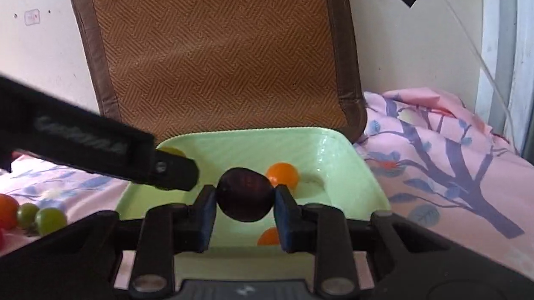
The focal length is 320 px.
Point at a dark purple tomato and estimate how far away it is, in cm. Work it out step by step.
Pixel: (246, 193)
Endpoints: (235, 220), (254, 171)
Apparent span = √((254 − 235)² + (220 − 171)²) = 53 px
Real span ≈ 2.3 cm
Depth = focal length × real span ÷ apparent span = 320 × 2.3 ÷ 53 = 13.9 cm
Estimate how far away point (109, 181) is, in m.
0.335
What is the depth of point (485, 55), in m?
0.417
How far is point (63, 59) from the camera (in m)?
0.445
